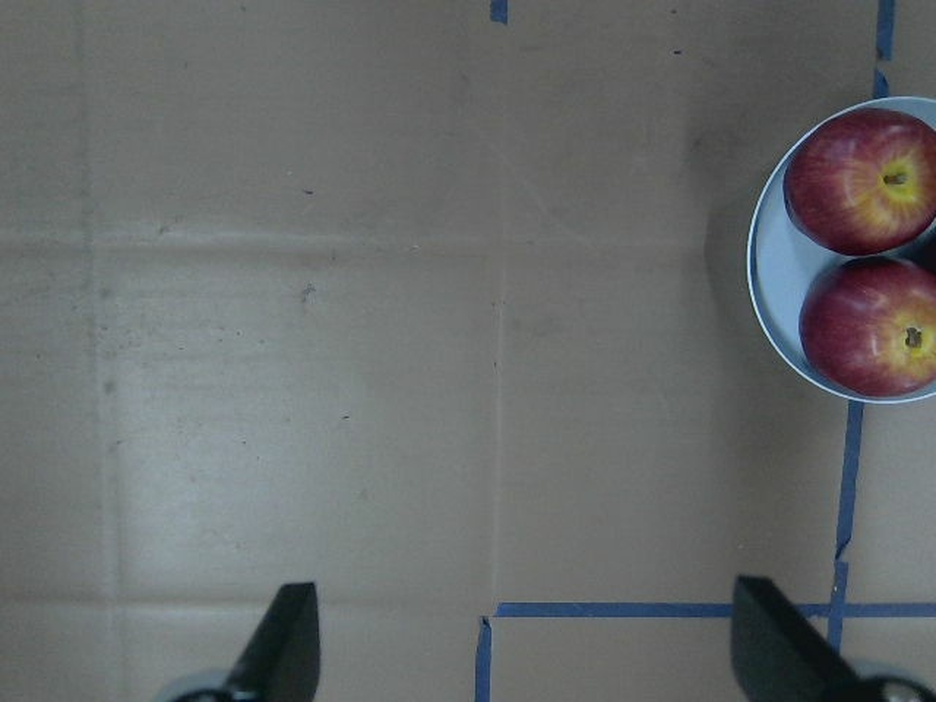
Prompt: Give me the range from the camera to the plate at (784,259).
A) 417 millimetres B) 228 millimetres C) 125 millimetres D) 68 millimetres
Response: A

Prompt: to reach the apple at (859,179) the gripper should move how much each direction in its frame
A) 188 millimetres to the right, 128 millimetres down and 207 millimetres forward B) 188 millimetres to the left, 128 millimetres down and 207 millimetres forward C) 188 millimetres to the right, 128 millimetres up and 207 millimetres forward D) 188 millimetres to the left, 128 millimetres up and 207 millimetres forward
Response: C

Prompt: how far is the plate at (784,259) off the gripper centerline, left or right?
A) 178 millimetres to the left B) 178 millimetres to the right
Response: B

